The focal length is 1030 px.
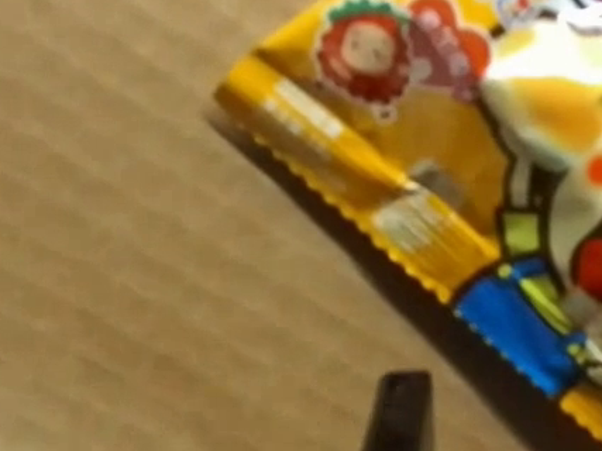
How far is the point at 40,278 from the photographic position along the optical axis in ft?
0.573

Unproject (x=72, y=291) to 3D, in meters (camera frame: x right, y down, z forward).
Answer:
(-0.035, 0.011, 0.175)

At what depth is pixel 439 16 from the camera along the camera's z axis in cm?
16.6

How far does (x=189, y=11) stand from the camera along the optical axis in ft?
0.566

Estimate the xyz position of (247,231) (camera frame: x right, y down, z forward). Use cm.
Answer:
(-0.8, 0.1, 17.4)

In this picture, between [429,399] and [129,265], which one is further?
[129,265]

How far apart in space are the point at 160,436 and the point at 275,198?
4.4 cm

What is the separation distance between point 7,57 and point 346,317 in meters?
0.065

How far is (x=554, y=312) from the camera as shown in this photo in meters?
0.166

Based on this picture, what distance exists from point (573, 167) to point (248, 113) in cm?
5.2

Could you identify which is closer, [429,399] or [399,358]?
[429,399]

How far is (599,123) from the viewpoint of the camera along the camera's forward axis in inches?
6.30

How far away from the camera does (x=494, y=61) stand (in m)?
0.164

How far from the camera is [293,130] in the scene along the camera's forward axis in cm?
17.0

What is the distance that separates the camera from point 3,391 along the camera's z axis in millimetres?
176

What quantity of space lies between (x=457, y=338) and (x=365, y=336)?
0.016 m

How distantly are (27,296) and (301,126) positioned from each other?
0.050 m

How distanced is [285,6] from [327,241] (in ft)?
0.125

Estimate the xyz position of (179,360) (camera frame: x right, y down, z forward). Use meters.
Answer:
(-0.019, 0.022, 0.176)

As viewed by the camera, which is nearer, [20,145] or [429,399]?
[429,399]

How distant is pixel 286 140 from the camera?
0.170 meters
